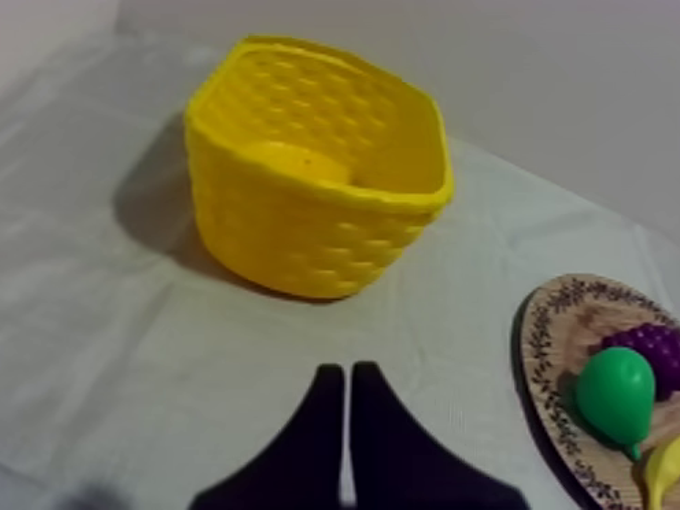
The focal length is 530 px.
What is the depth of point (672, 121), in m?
0.620
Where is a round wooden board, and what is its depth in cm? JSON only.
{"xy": [583, 306], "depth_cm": 48.7}
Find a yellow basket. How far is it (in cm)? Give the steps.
Position in the image: (295, 213)
Edge pixels: (187, 110), (422, 228)
Span in the image = sqrt((422 - 187)**2 + (228 - 110)**2) = 263 px
True span ~ 17.3 cm
Depth = focal length * true span / span in the image = 530 * 17.3 / 263 = 34.9 cm
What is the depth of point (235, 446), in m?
0.291
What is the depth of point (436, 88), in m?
0.686
